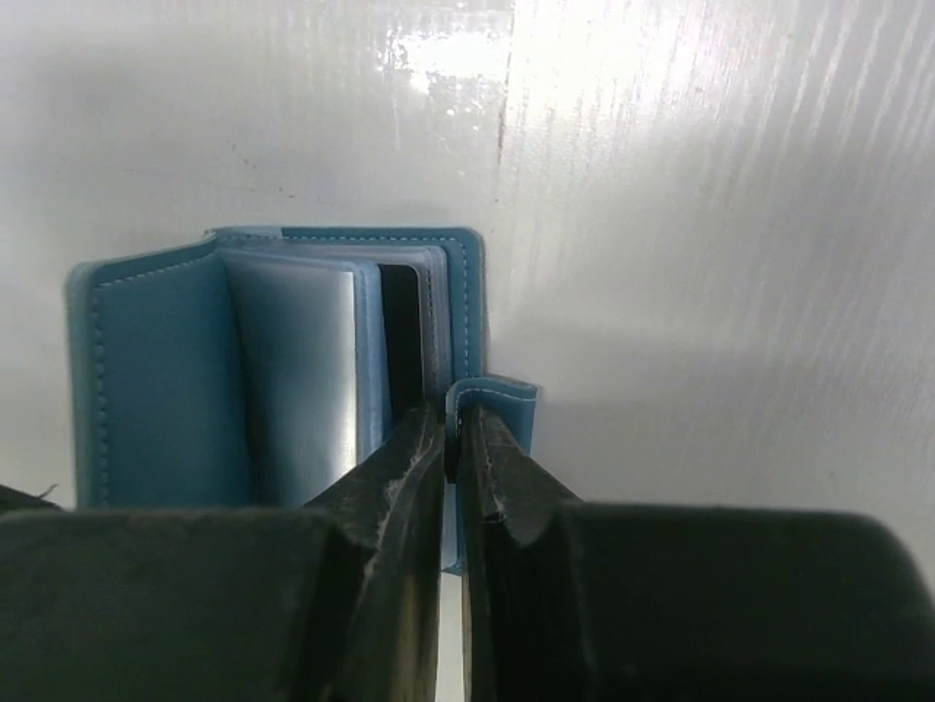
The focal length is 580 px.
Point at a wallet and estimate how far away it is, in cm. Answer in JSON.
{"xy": [249, 359], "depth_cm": 16.0}
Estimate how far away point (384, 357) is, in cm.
14.7
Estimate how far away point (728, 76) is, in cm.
11.6
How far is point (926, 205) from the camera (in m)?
0.111
